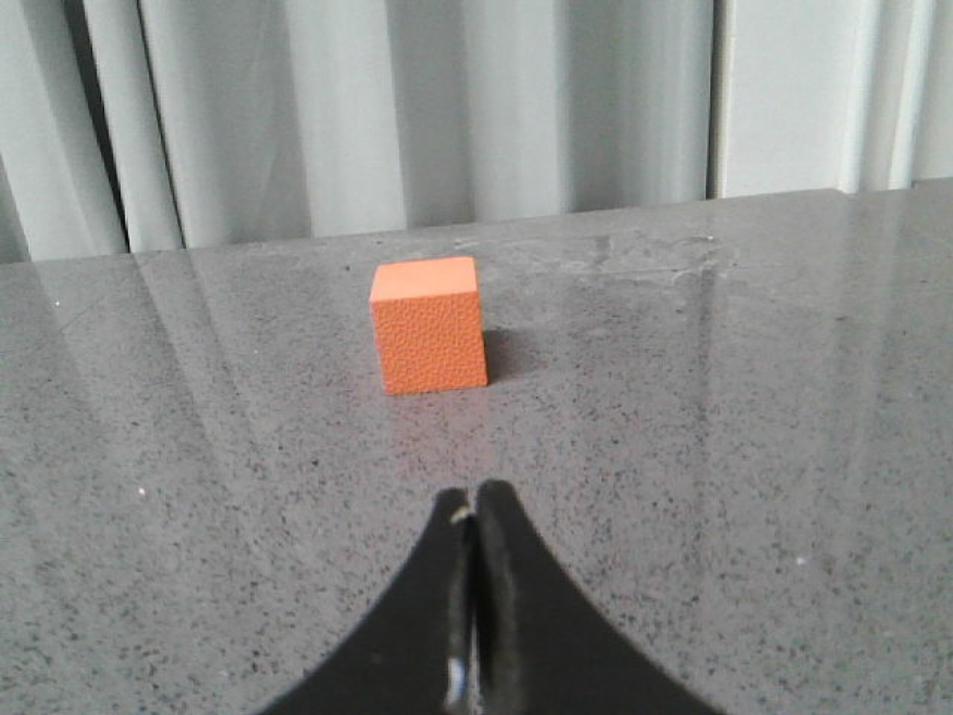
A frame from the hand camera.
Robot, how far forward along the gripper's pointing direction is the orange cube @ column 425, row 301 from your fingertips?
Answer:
28.0 centimeters
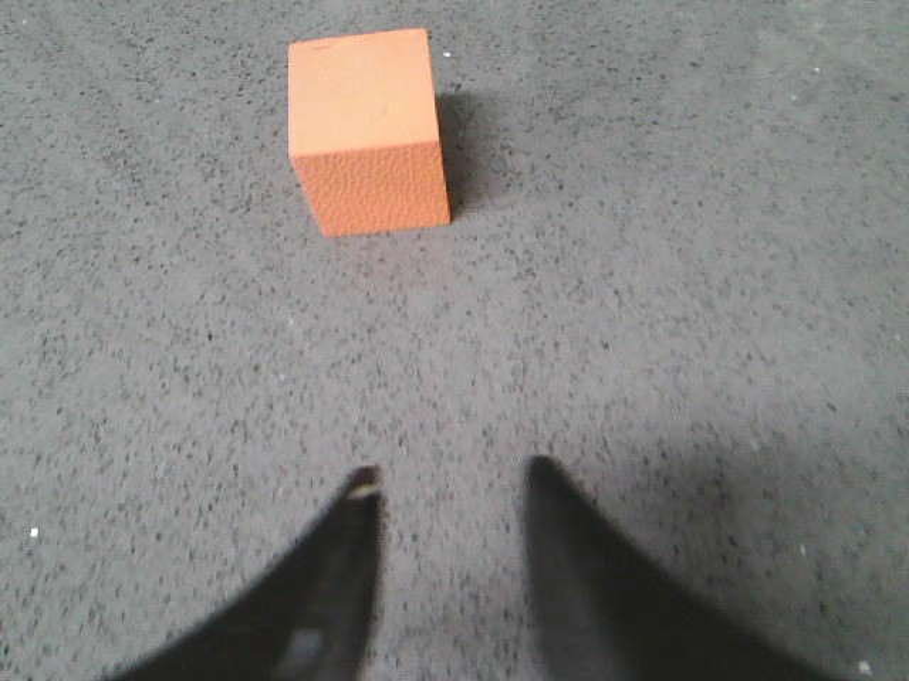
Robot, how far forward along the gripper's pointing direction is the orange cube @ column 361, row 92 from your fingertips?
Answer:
20.2 centimeters
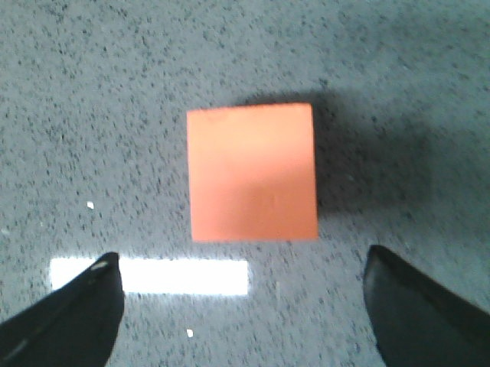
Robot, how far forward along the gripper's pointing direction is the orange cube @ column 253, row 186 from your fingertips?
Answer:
6.5 centimeters
